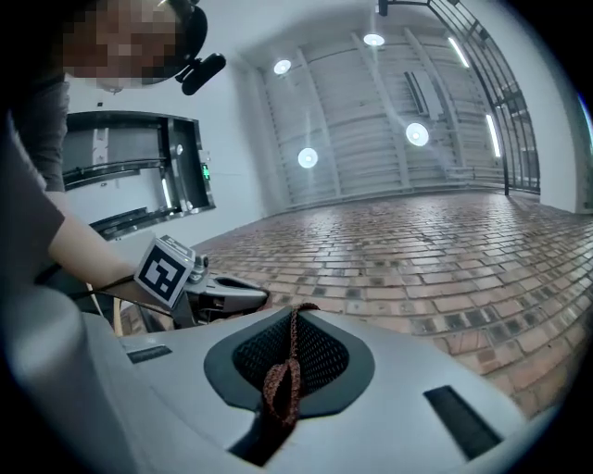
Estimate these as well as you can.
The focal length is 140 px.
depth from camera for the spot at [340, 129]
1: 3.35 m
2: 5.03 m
1
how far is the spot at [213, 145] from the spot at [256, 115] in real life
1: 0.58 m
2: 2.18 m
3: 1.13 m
2
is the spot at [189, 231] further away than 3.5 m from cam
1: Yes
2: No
2
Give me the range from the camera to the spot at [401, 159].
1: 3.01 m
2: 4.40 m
1
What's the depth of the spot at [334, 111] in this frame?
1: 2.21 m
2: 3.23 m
2
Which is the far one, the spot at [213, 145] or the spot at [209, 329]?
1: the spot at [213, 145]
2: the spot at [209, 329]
1
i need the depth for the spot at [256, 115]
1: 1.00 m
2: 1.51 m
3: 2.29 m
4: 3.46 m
4
